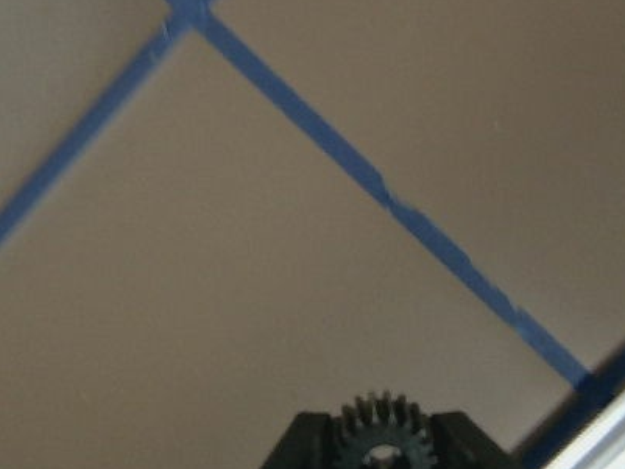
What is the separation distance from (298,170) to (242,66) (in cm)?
5.0

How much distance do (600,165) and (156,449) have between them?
23.2 cm

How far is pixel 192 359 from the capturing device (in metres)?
0.326

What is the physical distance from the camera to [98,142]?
0.309 metres

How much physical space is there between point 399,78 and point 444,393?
0.141 meters

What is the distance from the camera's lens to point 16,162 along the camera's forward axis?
0.312 m

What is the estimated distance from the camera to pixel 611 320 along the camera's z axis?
0.320m

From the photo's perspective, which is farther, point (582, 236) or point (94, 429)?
point (94, 429)

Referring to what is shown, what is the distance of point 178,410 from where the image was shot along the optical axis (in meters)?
0.331

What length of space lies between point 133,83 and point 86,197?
0.053m

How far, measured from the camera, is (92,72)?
30.4 centimetres

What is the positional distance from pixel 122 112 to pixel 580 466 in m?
0.255

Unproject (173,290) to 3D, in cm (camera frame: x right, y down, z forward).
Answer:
(-6.1, 2.4, 32.1)

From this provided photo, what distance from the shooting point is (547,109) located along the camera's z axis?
0.303m

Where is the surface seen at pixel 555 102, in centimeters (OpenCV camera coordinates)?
(10.3, -5.6, 30.3)

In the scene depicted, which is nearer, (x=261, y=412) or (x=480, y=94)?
(x=480, y=94)

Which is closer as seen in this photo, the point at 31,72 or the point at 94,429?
the point at 31,72

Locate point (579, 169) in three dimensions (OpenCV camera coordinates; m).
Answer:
(0.114, -0.028, 0.308)

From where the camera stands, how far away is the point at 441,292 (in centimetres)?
31.9

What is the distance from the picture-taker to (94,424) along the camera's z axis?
1.091 ft

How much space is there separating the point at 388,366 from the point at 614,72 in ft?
0.524
